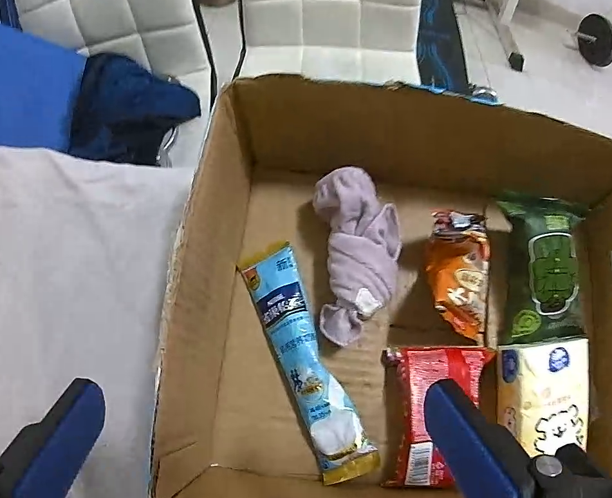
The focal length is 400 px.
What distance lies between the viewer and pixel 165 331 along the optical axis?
17.5 cm

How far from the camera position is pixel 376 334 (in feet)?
0.914

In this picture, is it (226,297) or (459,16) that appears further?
(459,16)

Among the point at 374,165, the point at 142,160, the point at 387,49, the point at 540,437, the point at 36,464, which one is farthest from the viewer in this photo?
the point at 387,49

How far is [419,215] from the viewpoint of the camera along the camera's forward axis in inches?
12.20

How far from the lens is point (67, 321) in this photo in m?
0.277

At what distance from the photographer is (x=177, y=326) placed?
0.611 ft

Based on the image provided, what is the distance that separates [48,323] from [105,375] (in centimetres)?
7.2

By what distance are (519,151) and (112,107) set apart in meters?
0.691

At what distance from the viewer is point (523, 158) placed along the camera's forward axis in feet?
0.861

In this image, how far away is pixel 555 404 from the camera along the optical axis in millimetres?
212

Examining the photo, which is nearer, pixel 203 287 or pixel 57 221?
pixel 203 287

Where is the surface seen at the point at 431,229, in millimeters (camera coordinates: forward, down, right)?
(306, -16, 101)

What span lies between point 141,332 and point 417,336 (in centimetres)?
20.8

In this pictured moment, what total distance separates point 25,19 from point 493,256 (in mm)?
906

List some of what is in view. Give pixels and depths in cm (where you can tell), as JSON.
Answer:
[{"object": "red packet", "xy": [415, 408]}, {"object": "green packet", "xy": [546, 273], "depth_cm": 24.7}, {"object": "orange snack bag", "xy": [459, 279], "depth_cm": 25.1}, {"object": "cream tissue pack", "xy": [543, 389], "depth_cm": 21.6}, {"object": "long blue packet", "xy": [305, 363], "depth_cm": 24.8}, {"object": "open cardboard box", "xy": [208, 241], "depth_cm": 22.8}]

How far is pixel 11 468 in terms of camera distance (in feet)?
0.192

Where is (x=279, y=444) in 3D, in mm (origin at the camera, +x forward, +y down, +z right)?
(251, 136, -16)
